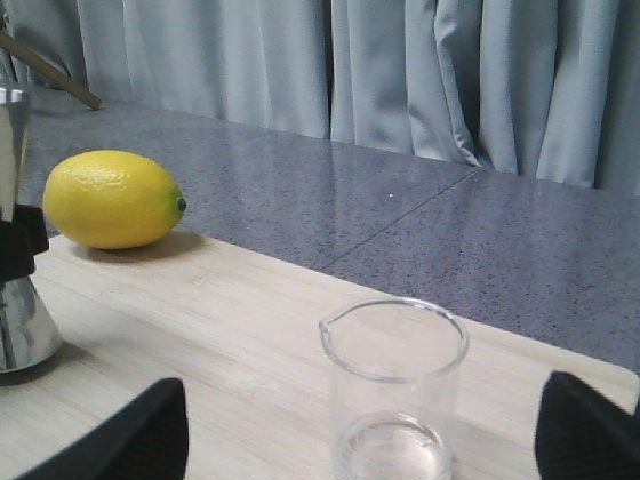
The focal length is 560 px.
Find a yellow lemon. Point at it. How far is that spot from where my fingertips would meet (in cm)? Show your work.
Where the fingertips would meet: pixel (373, 413), depth ≈ 11.7 cm
Yellow lemon: pixel (110, 199), depth ≈ 33.6 cm
Ahead = object depth − fingertip depth = 33.6 − 11.7 = 21.9 cm
Right of the fingertips ≈ -15.6 cm
Down from the fingertips ≈ -6.9 cm
Distance = √(ahead² + right² + down²) = √(21.9² + (-15.6)² + (-6.9)²) = 27.8 cm
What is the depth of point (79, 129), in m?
0.735
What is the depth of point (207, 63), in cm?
78.7
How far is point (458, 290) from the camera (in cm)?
36.8
